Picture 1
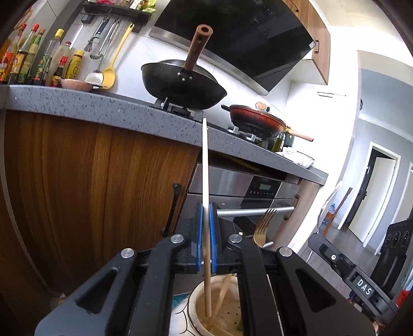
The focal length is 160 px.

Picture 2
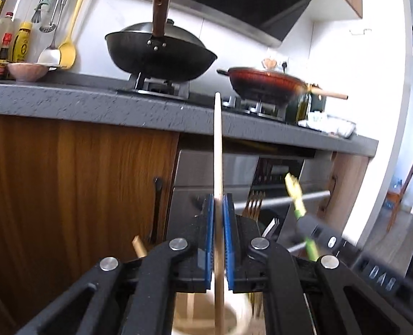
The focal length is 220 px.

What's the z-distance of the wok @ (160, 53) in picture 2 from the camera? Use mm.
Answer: ~490 mm.
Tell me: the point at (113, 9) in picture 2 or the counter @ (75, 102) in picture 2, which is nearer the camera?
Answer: The counter @ (75, 102) in picture 2.
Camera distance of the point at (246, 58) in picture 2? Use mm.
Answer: ~1036 mm.
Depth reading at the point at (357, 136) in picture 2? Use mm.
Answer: ~963 mm.
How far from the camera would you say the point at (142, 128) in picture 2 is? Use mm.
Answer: ~360 mm.
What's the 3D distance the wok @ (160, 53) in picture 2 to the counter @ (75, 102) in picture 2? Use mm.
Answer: ~300 mm.
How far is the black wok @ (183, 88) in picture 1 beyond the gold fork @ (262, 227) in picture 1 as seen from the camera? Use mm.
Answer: ~247 mm.
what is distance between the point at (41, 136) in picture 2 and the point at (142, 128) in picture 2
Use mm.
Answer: ~175 mm.
